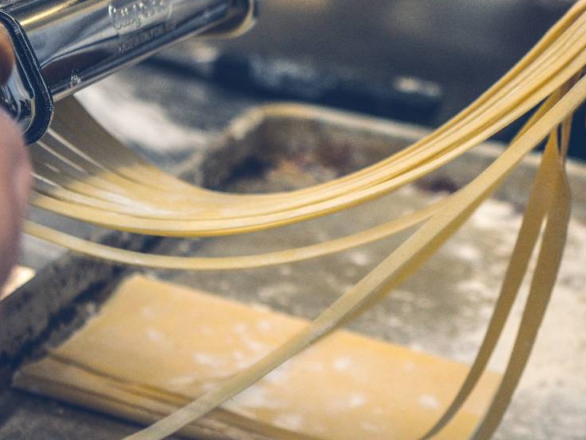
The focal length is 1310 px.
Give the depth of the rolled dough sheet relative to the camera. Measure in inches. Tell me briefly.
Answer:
From the viewpoint of this photo, the rolled dough sheet is 19.9 in away.
